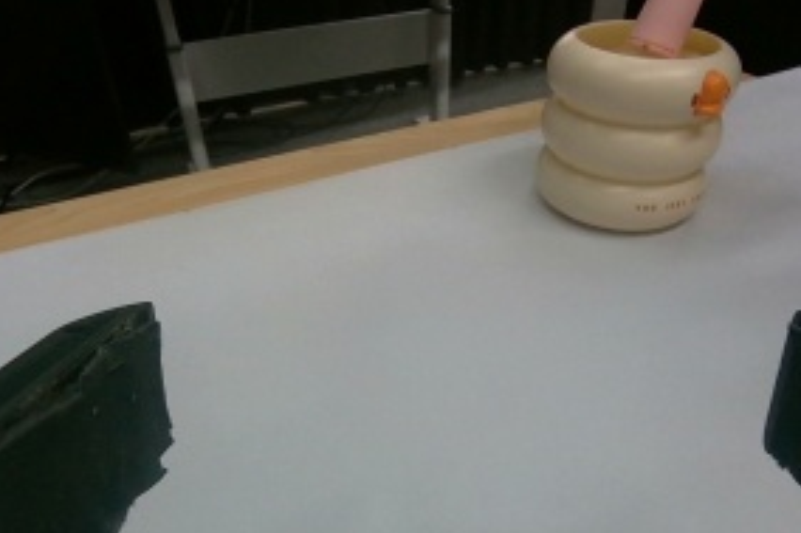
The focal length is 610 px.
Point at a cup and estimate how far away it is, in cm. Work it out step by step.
Location: (636, 105)
Endpoints: (541, 115), (720, 137)
Size in the image = √((720 - 541)² + (137 - 115)²) = 180 px
Real size ≈ 9.8 cm
Depth = focal length · real size / size in the image = 610 · 9.8 / 180 = 33.2 cm
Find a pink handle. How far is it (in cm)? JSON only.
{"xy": [664, 4], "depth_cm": 30.9}
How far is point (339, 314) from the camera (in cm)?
30.7
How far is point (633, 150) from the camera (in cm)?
32.7
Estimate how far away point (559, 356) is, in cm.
28.0
